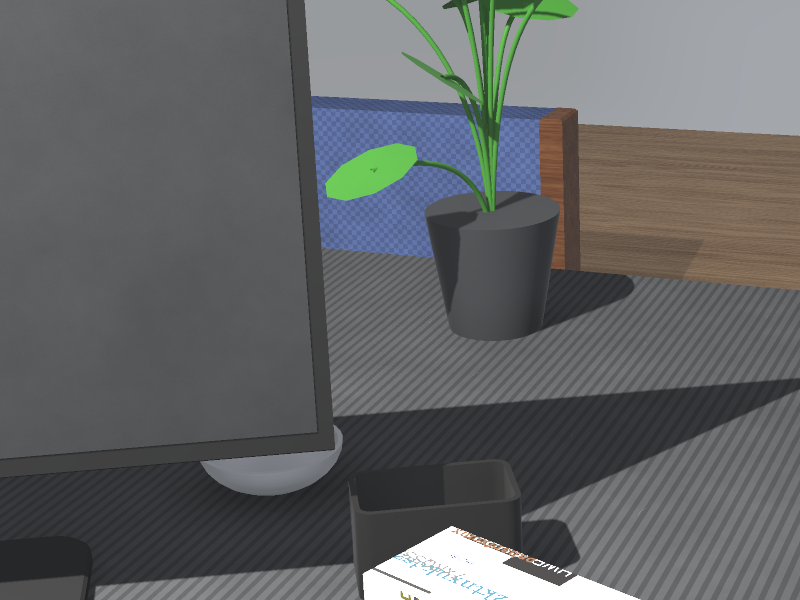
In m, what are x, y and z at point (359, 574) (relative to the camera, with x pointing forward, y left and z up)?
(0.954, 0.022, -0.152)

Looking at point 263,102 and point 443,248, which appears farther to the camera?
point 443,248

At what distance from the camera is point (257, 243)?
0.889m

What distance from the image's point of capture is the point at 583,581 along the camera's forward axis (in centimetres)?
80.6

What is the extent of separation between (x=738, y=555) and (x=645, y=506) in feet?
0.262

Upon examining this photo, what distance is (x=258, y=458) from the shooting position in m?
1.130

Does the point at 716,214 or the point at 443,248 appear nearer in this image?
the point at 443,248

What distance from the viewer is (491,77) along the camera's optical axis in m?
1.277

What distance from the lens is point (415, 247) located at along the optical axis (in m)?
3.227

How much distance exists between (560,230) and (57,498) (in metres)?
1.435

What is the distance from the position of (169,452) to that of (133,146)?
6.64 inches

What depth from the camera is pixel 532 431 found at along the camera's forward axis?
3.808ft

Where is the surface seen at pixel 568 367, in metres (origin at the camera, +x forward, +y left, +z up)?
(1.265, -0.123, -0.049)

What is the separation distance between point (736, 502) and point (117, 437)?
38.0cm

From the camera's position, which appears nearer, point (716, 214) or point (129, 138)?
point (129, 138)

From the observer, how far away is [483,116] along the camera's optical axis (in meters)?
1.294

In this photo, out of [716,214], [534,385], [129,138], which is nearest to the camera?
[129,138]

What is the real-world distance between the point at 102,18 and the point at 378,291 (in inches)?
24.71

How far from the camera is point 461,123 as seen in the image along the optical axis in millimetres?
3105

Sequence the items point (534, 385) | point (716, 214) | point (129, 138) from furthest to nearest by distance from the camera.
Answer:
point (716, 214) → point (534, 385) → point (129, 138)

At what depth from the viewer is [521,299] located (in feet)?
4.298

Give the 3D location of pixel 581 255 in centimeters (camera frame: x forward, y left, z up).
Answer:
(447.9, -47.1, 11.5)

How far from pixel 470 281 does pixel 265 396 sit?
41.0 centimetres
